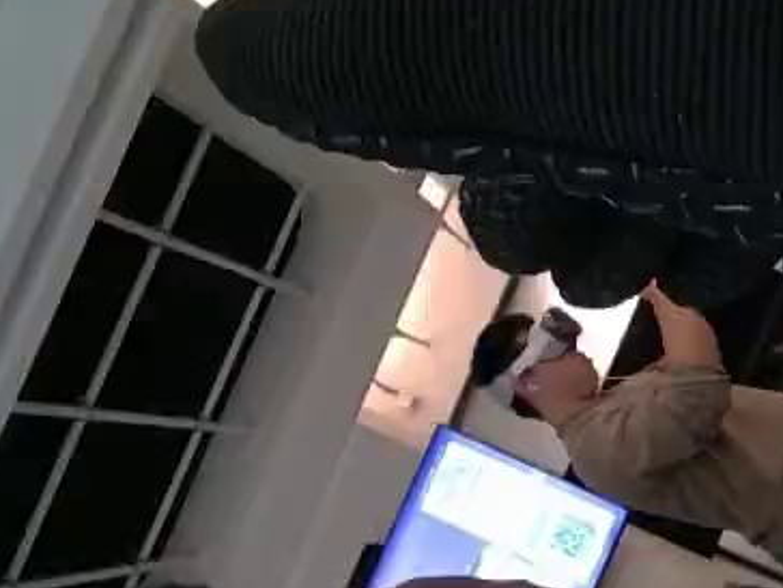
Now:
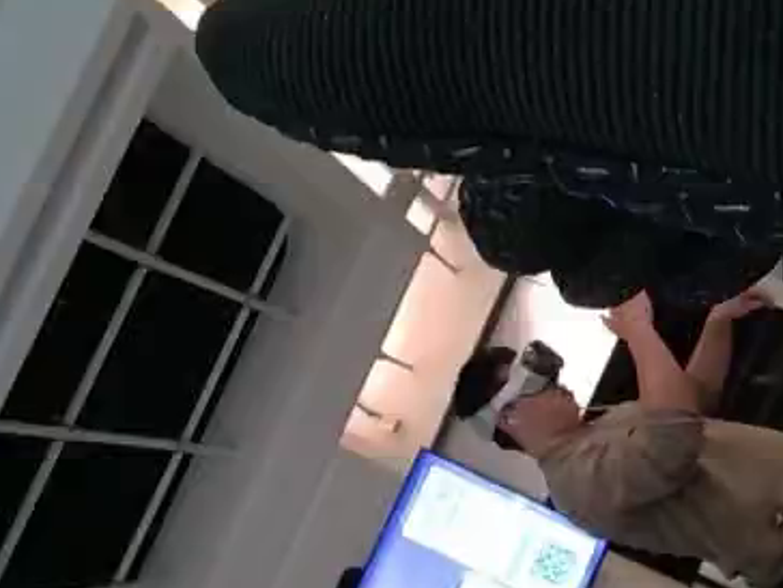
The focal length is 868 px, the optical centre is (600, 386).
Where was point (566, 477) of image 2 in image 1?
[589, 440]
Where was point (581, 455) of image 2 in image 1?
[604, 418]
